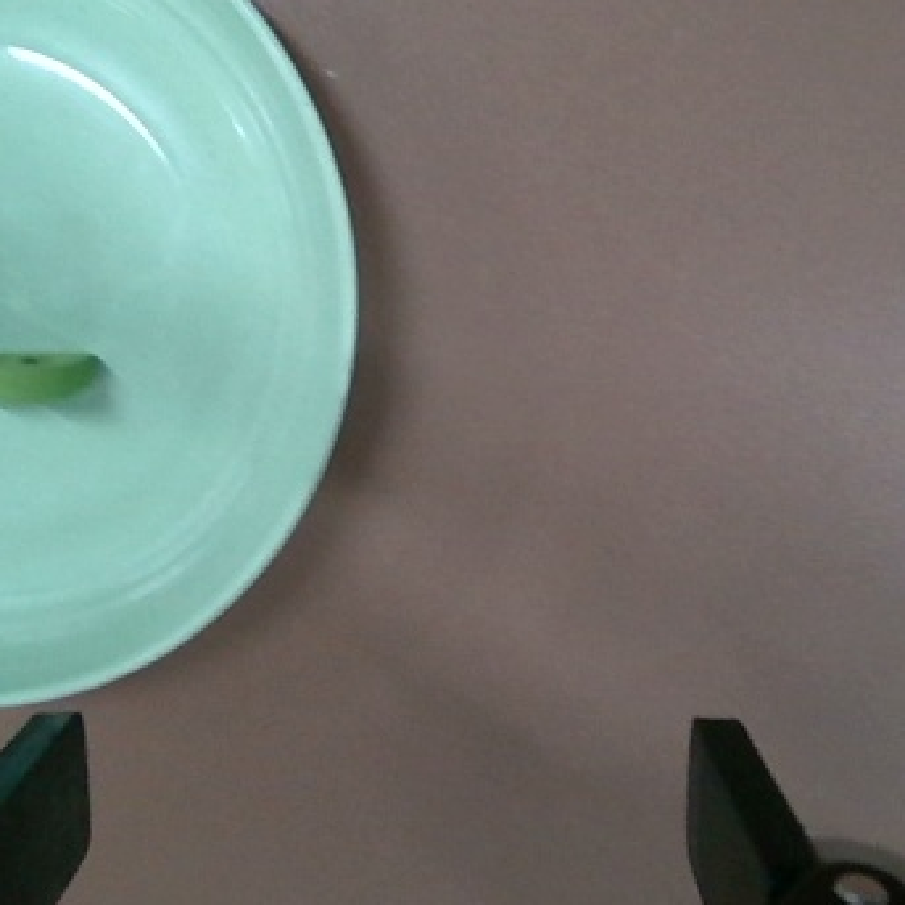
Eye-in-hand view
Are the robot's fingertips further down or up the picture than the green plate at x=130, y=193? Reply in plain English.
The robot's fingertips are further down in the picture.
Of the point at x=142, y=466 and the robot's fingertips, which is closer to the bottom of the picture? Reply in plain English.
The robot's fingertips are nearer the bottom of the picture than the point at x=142, y=466.
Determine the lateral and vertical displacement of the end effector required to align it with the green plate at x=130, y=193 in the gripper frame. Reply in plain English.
The sideways and vertical offset from the gripper's axis to the green plate at x=130, y=193 is 0.068 m left and 0.102 m up.
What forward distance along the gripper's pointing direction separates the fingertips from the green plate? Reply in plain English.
For the fingertips to be even with the green plate, the arm must advance 0.093 m.
